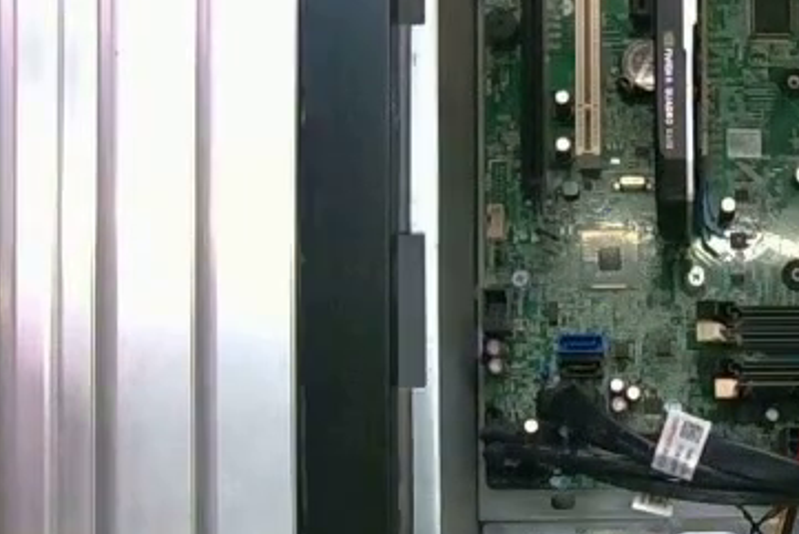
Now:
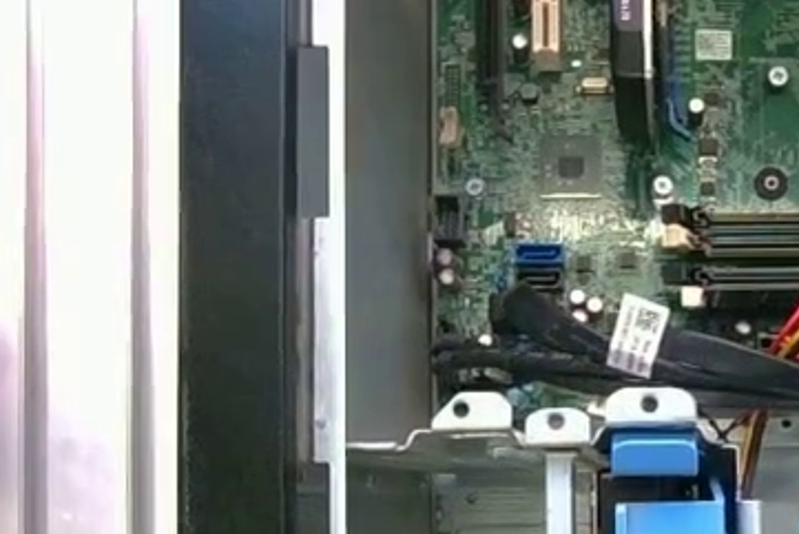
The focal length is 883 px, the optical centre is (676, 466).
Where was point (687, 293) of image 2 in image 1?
[720, 385]
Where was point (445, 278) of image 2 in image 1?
[494, 367]
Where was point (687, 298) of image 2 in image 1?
[720, 388]
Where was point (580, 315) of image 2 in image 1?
[620, 404]
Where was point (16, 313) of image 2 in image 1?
[88, 391]
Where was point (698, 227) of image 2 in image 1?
[730, 320]
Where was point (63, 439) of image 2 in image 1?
[131, 510]
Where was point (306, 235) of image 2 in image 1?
[405, 403]
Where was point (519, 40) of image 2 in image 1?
[562, 143]
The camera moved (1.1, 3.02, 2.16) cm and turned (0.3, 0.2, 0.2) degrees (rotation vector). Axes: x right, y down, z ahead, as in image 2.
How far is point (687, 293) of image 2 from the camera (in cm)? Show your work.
In image 1: (720, 385)
Lens distortion: small
Corrected for the turn = (720, 385) rotated by (-0.3, -0.2, -0.2) degrees = (717, 390)
Parallax in y = 390 - 293 = 97 px
Pixels from centre = 390 - 466 = -76 px
Depth = (focal length * move down - pixels from centre * move ahead) / parallax = (883 * 3.02 - (-76) * 2.16) / 97 = (2666.66 - (-164.16)) / 97 = 2830.82 / 97 = 29.2 cm
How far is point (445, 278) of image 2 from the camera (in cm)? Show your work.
In image 1: (494, 367)
Lens distortion: small
Corrected for the turn = (494, 367) rotated by (-0.3, -0.2, -0.2) degrees = (491, 372)
Parallax in y = 372 - 278 = 94 px
Pixels from centre = 372 - 466 = -94 px
Depth = (focal length * move down - pixels from centre * move ahead) / parallax = (883 * 3.02 - (-94) * 2.16) / 94 = (2666.66 - (-203.04)) / 94 = 2869.7 / 94 = 30.5 cm
